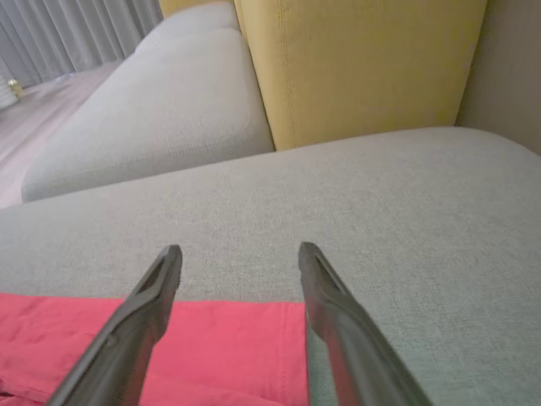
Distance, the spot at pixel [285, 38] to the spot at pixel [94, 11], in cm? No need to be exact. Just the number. 364
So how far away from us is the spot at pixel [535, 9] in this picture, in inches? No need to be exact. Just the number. 15
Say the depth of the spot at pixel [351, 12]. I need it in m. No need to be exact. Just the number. 0.41
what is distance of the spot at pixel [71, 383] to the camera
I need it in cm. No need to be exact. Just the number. 5
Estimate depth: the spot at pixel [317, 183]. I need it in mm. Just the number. 342
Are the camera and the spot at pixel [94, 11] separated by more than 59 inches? Yes.
